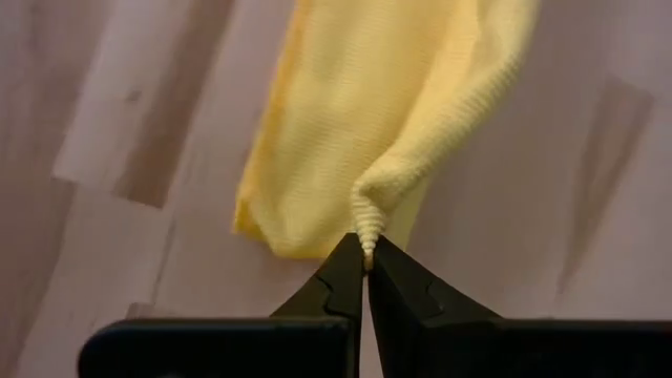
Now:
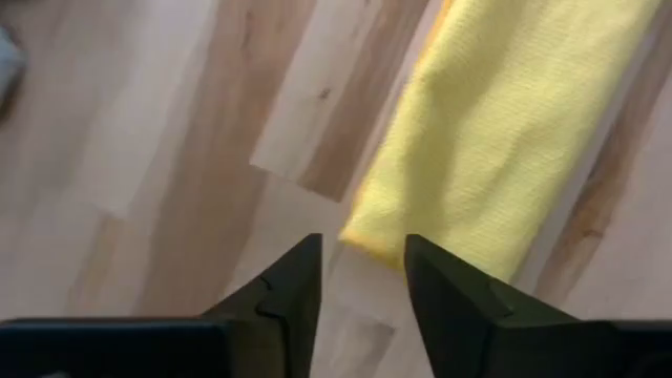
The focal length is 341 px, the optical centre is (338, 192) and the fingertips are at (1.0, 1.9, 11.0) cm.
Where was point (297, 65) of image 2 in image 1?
[99, 68]
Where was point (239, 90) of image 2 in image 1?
[30, 95]
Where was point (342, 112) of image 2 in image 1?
[155, 115]
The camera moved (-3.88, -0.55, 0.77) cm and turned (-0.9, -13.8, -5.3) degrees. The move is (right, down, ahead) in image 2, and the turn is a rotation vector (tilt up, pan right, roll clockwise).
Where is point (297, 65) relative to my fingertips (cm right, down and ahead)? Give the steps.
Match in image 1: (99, 68)
Lens distortion: small
With the camera's turn undone = (99, 68) rotated by (0.9, 13.8, 5.3) degrees = (215, 61)
Shift in x = 215 − 297 = -82 px
Pixels from centre = 215 − 338 = -123 px
Depth = (focal length × move right − pixels from centre × move ahead) / shift = (341 × (-3.88) − (-123) × 0.77) / (-82) = (-1323.08 − (-94.71)) / (-82) = -1228.37 / (-82) = 15.0 cm
Right of the camera = (x − centre x) × depth / focal length = (297 − 338) × 15.0 / 341 = -1.8 cm
Down from the camera = (y − centre y) × depth / focal length = (65 − 192) × 15.0 / 341 = -5.6 cm
From the fingertips = (right, down, depth) − fingertips = (-1.8, -5.6, 15.0) − (1.0, 1.9, 11.0) = (-2.8, -7.5, 4.0) cm
Between the fingers? no
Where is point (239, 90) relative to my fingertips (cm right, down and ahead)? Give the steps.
Match in image 1: (30, 95)
Lens distortion: small
With the camera's turn undone = (30, 95) rotated by (0.9, 13.8, 5.3) degrees = (162, 84)
Shift in x = 162 − 239 = -77 px
Pixels from centre = 162 − 338 = -176 px
Depth = (focal length × move right − pixels from centre × move ahead) / shift = (341 × (-3.88) − (-176) × 0.77) / (-77) = (-1323.08 − (-135.52)) / (-77) = -1187.56 / (-77) = 15.4 cm
Right of the camera = (x − centre x) × depth / focal length = (239 − 338) × 15.4 / 341 = -4.5 cm
Down from the camera = (y − centre y) × depth / focal length = (90 − 192) × 15.4 / 341 = -4.6 cm
From the fingertips = (right, down, depth) − fingertips = (-4.5, -4.6, 15.4) − (1.0, 1.9, 11.0) = (-5.5, -6.5, 4.4) cm
Between the fingers? no
